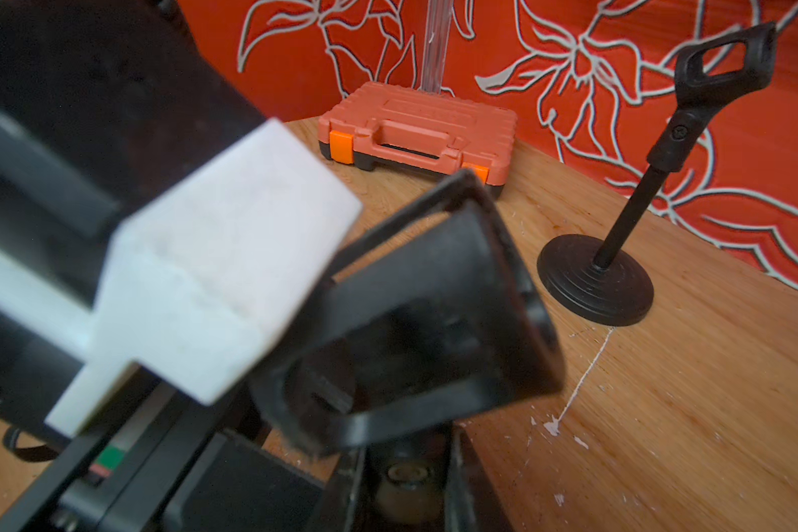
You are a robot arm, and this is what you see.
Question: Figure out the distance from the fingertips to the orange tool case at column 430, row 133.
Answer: 16.7 inches.

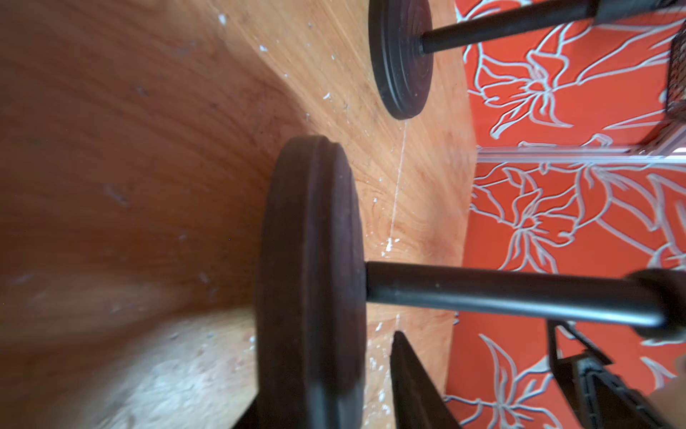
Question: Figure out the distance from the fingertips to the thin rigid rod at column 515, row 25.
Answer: 8.8 inches.

